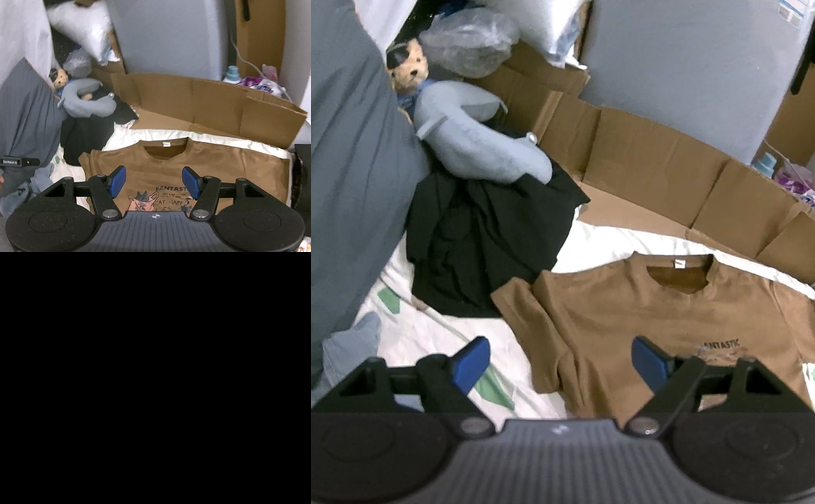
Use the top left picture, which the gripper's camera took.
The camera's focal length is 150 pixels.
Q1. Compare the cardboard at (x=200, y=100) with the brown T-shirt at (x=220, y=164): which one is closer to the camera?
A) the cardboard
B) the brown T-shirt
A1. B

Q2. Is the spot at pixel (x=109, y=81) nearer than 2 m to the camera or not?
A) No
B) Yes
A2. B

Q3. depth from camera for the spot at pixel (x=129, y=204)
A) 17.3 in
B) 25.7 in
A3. A

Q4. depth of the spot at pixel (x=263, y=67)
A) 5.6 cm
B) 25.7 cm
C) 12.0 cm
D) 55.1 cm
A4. D

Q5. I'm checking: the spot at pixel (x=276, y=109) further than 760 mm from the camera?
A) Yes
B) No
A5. B

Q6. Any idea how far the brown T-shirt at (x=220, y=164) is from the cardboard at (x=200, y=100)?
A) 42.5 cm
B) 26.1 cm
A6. B

